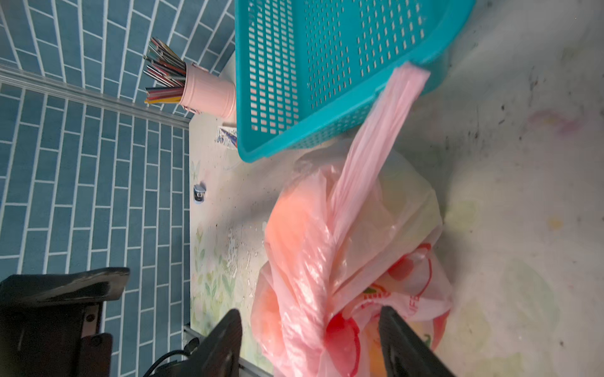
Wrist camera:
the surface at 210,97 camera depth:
51.3 centimeters
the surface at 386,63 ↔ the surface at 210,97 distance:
42.6 centimeters
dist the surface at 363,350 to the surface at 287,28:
42.5 centimeters
